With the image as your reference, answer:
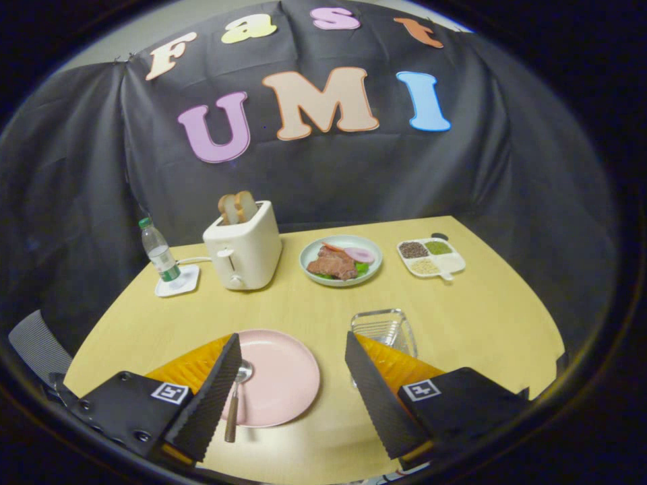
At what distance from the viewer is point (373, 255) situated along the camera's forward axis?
0.55 m

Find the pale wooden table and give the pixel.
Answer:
(488,317)

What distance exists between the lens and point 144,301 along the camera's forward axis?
0.45m

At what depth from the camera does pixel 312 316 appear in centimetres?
40.0

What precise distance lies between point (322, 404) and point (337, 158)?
0.76 meters

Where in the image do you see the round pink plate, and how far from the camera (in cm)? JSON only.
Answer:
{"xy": [283, 378], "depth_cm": 27.1}

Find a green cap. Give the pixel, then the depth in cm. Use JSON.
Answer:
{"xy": [146, 223], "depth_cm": 41.0}

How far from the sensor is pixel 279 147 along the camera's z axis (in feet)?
2.25

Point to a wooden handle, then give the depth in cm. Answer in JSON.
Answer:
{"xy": [234, 404], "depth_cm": 21.9}

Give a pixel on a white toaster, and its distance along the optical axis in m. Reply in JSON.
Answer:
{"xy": [243, 246], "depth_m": 0.417}

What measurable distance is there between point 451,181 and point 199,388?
0.90 m

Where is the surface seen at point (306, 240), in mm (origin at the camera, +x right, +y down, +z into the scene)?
(-50, -9, 676)

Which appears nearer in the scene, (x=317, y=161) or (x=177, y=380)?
(x=177, y=380)

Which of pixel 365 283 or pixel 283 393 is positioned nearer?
pixel 283 393

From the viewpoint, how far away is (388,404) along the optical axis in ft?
0.21

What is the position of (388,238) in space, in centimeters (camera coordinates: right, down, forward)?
(19.5, -1.6, 64.2)

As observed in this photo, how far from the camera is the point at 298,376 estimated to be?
0.27 m

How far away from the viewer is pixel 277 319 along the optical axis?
39.7cm

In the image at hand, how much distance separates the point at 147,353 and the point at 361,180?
2.815 ft

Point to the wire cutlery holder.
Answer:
(385, 331)

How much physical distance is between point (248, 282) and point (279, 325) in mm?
139

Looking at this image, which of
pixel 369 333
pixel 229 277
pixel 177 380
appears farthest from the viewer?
pixel 229 277

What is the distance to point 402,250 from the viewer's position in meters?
0.55
